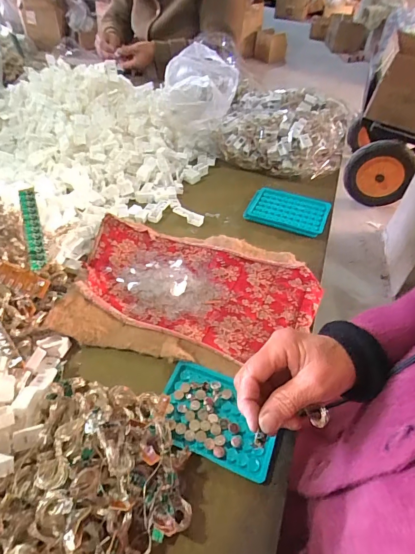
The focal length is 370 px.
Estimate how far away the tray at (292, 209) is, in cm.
65.8
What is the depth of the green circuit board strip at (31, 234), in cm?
48.1
